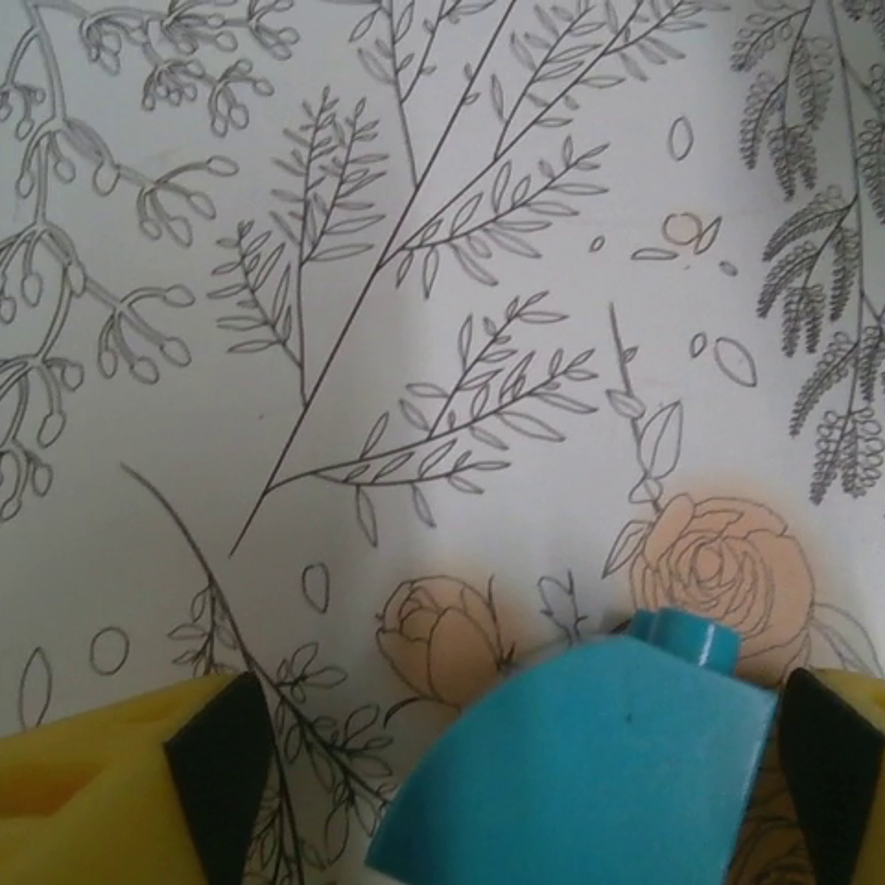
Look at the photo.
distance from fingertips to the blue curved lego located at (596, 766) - 2.7 centimeters
